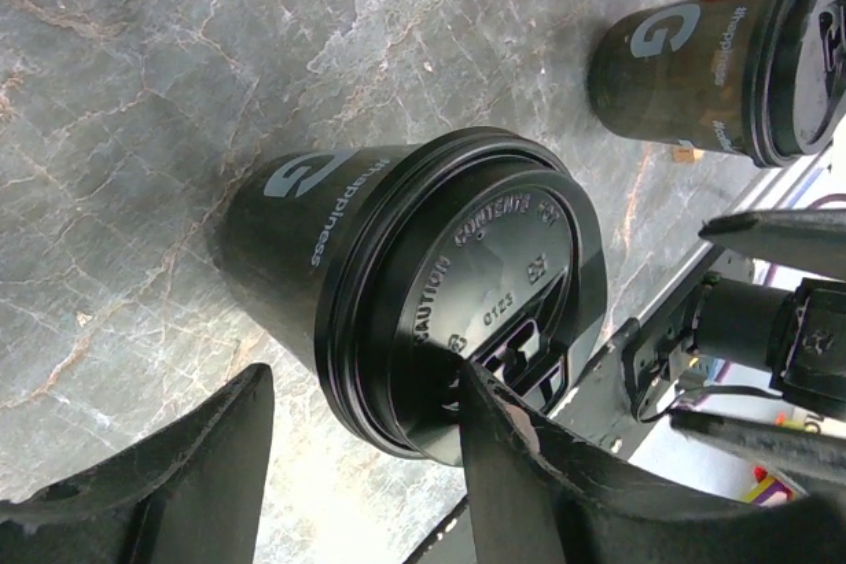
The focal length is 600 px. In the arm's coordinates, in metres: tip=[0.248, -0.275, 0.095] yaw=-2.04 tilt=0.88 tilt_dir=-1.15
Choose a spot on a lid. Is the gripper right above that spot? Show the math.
Lid: pixel (824, 40)
Where the gripper would land: (362, 377)
Error right in the image: about 0.244 m
Error up in the image: about 0.103 m
Image right, in the arm's axes = (cos(yaw), sin(yaw)) = (cos(-2.04), sin(-2.04)) = (-0.452, -0.892)
Image up, in the arm's axes = (-sin(yaw), cos(yaw)) = (0.892, -0.452)
Move = error right * image right + error up * image up = 0.244 * (-0.452, -0.892) + 0.103 * (0.892, -0.452) = (-0.018, -0.264) m
Goal = tip + move = (0.248, -0.275) + (-0.018, -0.264) = (0.230, -0.539) m
Length of the move = sqrt((-0.018)^2 + (-0.264)^2) = 0.265 m
Lined up (within 0.02 m)? 0.265 >= 0.02, so no
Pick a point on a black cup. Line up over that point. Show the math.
Black cup: pixel (727, 72)
Where the gripper would land: (362, 377)
Error right in the image: about 0.203 m
Error up in the image: about 0.090 m
Image right, in the arm's axes = (cos(yaw), sin(yaw)) = (cos(-2.04), sin(-2.04)) = (-0.452, -0.892)
Image up, in the arm's axes = (-sin(yaw), cos(yaw)) = (0.892, -0.452)
Move = error right * image right + error up * image up = 0.203 * (-0.452, -0.892) + 0.090 * (0.892, -0.452) = (-0.011, -0.222) m
Goal = tip + move = (0.248, -0.275) + (-0.011, -0.222) = (0.237, -0.497) m
Length of the move = sqrt((-0.011)^2 + (-0.222)^2) = 0.222 m
Lined up to begin with (within 0.02 m)? 0.222 >= 0.02, so no
